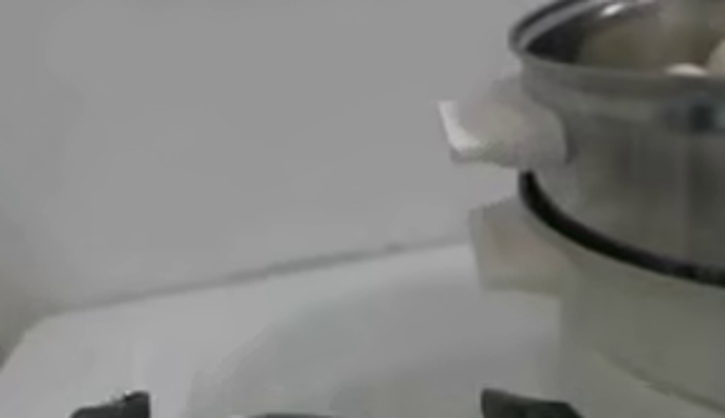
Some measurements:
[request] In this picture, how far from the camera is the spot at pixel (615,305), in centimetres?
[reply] 34.2 centimetres
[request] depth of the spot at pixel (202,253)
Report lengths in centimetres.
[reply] 71.9 centimetres
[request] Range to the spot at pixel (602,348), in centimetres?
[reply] 36.5 centimetres
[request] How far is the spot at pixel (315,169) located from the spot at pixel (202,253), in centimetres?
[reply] 12.6 centimetres
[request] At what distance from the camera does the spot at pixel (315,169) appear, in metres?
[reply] 0.698 metres
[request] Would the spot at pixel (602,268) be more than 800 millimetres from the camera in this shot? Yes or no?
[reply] no
